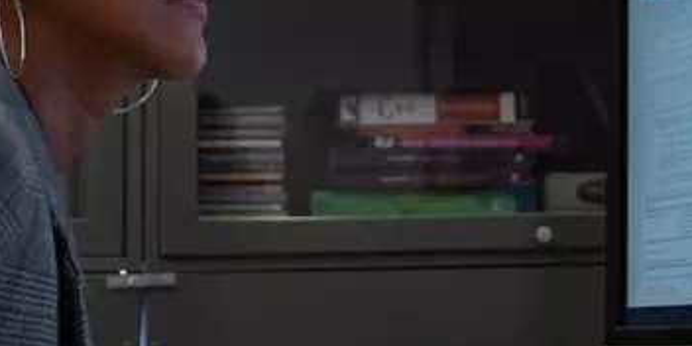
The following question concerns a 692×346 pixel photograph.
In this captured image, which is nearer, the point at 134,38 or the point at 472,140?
the point at 134,38

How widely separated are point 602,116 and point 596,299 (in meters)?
0.28

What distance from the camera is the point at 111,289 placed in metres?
1.76

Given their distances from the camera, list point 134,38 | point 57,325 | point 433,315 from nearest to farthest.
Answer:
point 57,325, point 134,38, point 433,315

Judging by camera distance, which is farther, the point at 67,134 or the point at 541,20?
the point at 541,20

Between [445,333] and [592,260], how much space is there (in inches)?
8.4

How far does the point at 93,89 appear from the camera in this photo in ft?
4.08

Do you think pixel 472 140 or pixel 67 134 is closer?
pixel 67 134

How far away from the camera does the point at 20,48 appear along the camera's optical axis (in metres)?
1.18

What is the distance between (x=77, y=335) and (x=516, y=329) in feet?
2.77

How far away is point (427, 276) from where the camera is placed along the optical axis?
1.77 metres

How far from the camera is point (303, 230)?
177 centimetres

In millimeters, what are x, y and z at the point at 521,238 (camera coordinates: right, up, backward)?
(226, -85, -1770)

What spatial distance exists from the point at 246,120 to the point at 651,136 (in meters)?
0.68

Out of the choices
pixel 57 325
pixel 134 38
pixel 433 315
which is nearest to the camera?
pixel 57 325

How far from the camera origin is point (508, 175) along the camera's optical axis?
192 cm

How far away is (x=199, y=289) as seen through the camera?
69.9 inches

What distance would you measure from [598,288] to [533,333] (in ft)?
0.34

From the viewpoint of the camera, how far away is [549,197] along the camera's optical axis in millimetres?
1861

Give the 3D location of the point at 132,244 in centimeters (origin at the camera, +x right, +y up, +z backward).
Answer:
(-27, -9, -177)

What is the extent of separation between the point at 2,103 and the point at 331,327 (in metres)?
0.81

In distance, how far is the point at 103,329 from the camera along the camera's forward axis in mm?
1763

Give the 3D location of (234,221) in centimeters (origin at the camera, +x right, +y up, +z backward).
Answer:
(-14, -6, -178)
